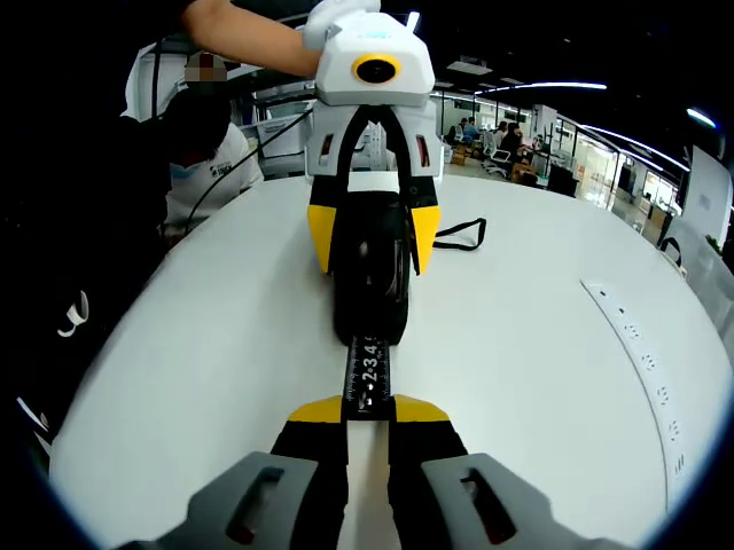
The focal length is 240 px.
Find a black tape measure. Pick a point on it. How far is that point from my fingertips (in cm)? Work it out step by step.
Where the fingertips would meet: at (378, 393), depth ≈ 12.5 cm
Black tape measure: at (365, 401), depth ≈ 11.3 cm
Forward = object depth − fingertip depth = 11.3 − 12.5 = -1.2 cm
Right of the fingertips ≈ -0.7 cm
Down from the fingertips ≈ -0.1 cm
Straight-line distance = √(forward² + right² + down²) = √((-1.2)² + (-0.7)² + (-0.1)²) = 1.4 cm
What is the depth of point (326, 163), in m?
0.15
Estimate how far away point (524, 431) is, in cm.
9.8
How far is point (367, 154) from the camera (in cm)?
106.5
